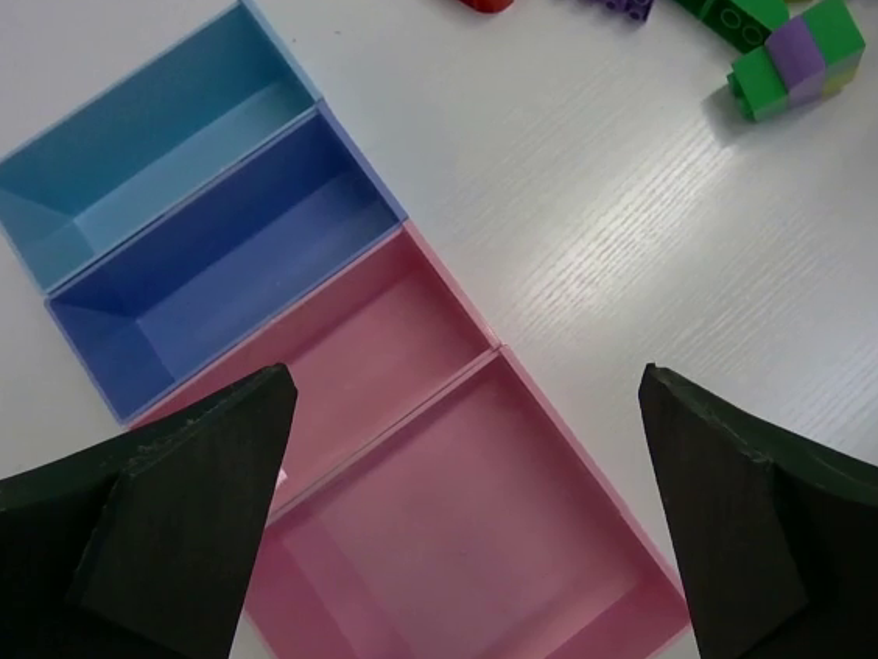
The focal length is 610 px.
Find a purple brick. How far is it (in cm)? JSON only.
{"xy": [791, 45], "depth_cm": 32.0}
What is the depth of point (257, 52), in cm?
34.7
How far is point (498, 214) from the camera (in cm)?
36.4
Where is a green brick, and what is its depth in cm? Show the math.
Position in the image: (757, 88)
Edges: (741, 56), (771, 116)
Size in the image = √((771 − 741)² + (116 − 56)²) = 67 px
Real size ≈ 3.8 cm
Depth = focal length × real size ÷ size in the image = 610 × 3.8 ÷ 67 = 34.6 cm
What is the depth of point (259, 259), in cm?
36.2
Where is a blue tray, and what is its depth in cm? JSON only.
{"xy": [301, 207], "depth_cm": 36.5}
